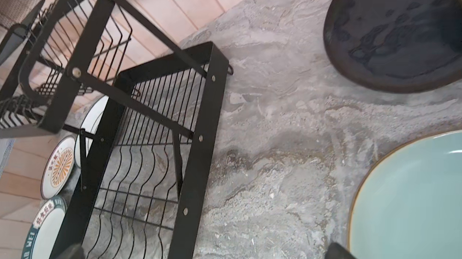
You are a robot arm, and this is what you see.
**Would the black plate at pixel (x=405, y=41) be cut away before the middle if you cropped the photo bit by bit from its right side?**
yes

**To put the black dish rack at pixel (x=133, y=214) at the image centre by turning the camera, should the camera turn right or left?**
left

